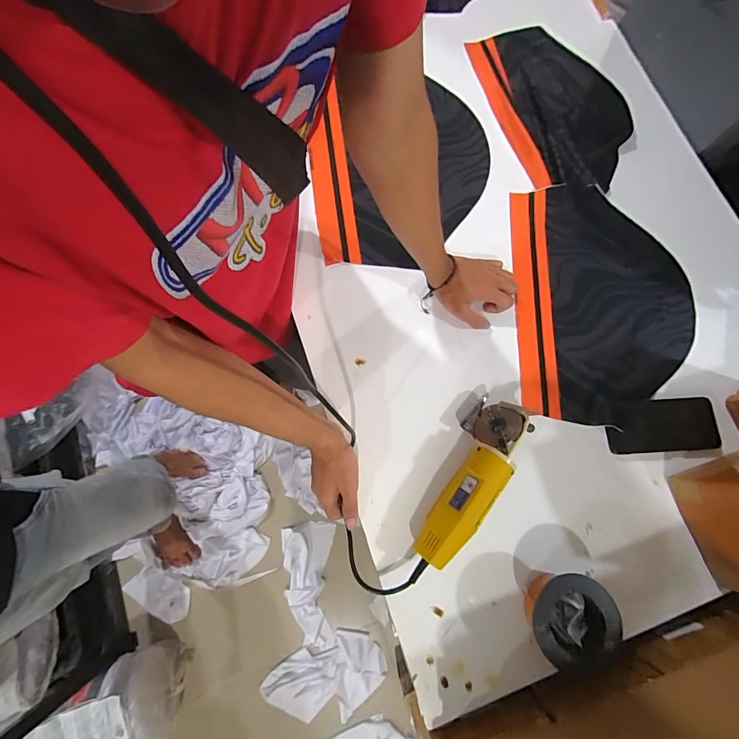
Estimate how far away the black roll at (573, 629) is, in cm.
48.9
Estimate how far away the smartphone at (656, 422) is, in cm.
56.9
